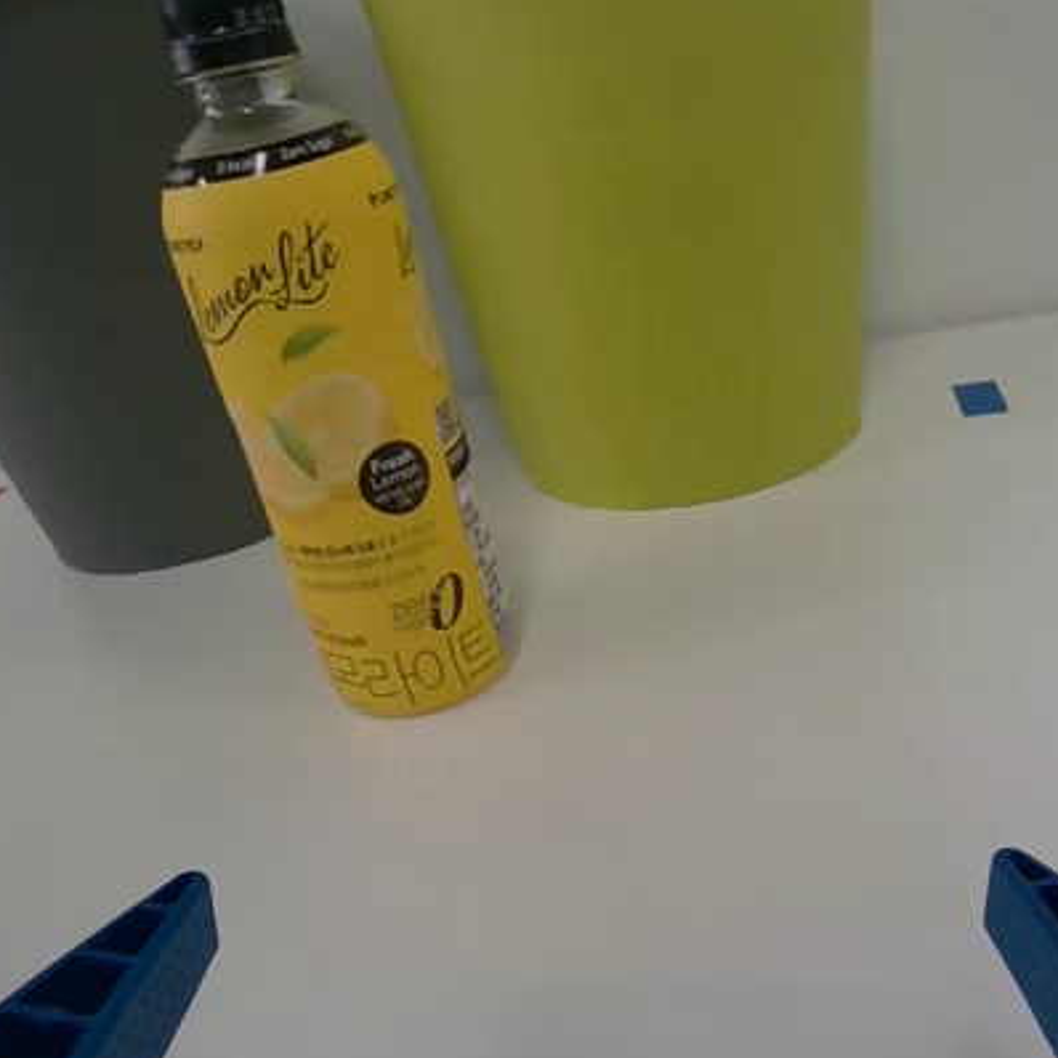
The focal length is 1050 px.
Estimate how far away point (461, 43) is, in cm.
34.4
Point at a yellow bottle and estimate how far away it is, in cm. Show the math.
Location: (341, 445)
Edge pixels: (214, 374), (429, 303)
Size in pixels = √((429 − 214)² + (374 − 303)²) = 226 px
True size ≈ 6.1 cm
Depth = focal length × true size ÷ size in pixels = 1050 × 6.1 ÷ 226 = 28.3 cm
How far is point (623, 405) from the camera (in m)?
0.404
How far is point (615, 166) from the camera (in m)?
0.353
